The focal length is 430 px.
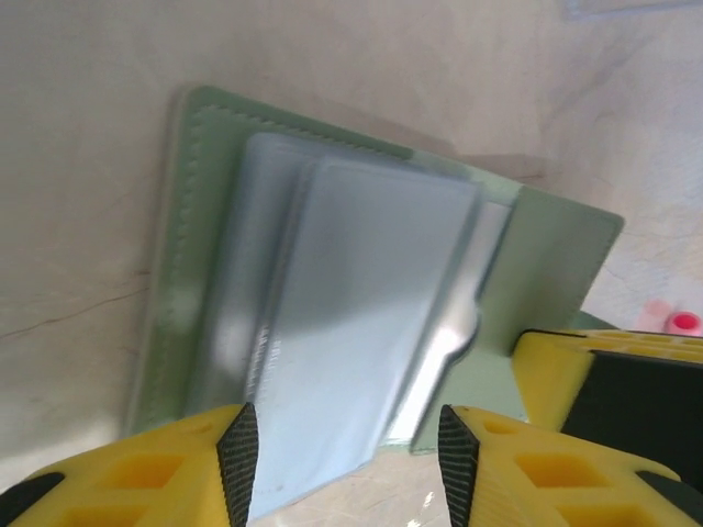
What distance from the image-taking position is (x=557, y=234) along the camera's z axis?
0.15m

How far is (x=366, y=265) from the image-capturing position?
10.4 cm

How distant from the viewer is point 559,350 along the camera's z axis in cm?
12.9

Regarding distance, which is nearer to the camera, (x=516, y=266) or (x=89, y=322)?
(x=89, y=322)

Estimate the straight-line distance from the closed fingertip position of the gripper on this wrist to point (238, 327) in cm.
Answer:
3.2

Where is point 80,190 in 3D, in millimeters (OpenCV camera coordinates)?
(-45, -13, 72)

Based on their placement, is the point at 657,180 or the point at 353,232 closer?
the point at 353,232

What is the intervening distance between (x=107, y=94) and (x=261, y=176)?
0.094 feet

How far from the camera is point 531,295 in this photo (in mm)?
153

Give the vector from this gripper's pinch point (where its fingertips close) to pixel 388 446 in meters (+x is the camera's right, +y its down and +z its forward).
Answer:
(0.015, 0.031, 0.065)

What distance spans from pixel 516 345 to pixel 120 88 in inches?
5.74

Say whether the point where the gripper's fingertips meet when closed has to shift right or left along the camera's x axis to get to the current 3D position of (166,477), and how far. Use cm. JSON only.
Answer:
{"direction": "left", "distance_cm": 3.0}

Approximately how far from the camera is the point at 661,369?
0.11 meters

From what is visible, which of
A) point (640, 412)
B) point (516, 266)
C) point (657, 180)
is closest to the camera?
point (640, 412)

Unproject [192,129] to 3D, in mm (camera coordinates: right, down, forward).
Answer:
(-28, -25, 79)

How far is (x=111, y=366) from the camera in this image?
0.291ft

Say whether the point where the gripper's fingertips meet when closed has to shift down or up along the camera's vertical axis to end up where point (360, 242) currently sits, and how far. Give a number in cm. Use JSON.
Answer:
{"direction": "up", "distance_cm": 4.0}

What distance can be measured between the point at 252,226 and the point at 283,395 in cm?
4.6

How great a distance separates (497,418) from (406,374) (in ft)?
0.19

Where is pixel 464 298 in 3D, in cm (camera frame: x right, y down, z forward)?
(3.7, 1.0, 13.5)

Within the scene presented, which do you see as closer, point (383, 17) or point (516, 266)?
point (383, 17)

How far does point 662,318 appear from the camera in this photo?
348 millimetres

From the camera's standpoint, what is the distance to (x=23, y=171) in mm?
67

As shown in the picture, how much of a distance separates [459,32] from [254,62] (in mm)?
55

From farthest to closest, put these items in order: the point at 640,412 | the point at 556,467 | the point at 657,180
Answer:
the point at 657,180, the point at 640,412, the point at 556,467

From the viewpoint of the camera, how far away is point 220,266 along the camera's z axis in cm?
9.1
